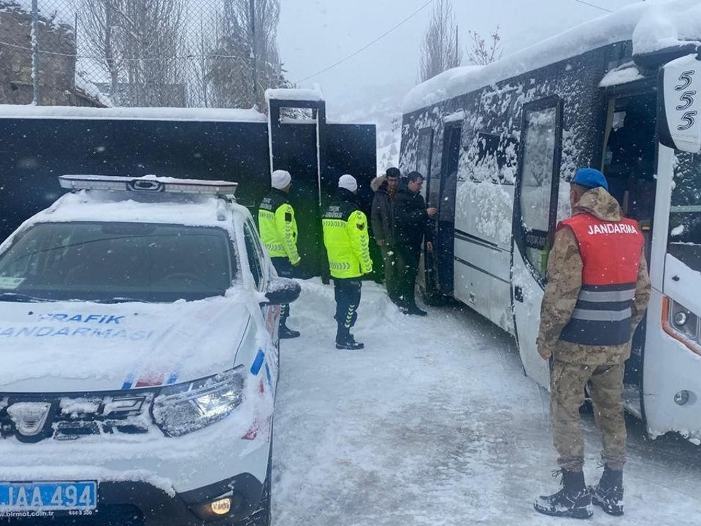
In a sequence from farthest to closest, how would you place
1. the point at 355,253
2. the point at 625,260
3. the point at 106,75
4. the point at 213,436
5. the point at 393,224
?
the point at 106,75, the point at 393,224, the point at 355,253, the point at 625,260, the point at 213,436

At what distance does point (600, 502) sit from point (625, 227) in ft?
5.25

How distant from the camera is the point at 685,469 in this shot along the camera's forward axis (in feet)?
15.4

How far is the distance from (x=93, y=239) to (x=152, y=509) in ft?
7.00

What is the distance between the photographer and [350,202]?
286 inches

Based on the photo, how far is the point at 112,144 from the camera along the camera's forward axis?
9932 millimetres

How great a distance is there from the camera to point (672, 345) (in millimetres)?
4301

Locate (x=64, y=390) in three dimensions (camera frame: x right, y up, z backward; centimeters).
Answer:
(-127, -57, -322)

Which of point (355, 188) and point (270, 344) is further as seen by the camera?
point (355, 188)

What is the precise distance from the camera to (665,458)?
4868mm

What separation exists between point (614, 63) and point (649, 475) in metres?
2.79

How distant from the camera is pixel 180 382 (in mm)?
3358

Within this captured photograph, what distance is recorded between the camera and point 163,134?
10.0m

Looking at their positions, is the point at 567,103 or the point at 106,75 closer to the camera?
the point at 567,103

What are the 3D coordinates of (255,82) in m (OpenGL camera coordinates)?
(-1.31, 2.50, -9.99)

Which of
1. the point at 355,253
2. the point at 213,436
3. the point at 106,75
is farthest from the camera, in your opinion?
the point at 106,75

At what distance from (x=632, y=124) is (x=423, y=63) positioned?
30927 millimetres

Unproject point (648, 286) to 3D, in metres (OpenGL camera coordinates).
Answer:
(1.73, -0.14, -4.09)

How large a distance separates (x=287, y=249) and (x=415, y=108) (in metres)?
3.83

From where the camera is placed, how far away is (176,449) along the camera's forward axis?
10.5ft

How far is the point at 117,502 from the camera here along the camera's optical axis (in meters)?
3.11

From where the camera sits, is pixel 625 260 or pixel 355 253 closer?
pixel 625 260

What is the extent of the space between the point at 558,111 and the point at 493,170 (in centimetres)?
165
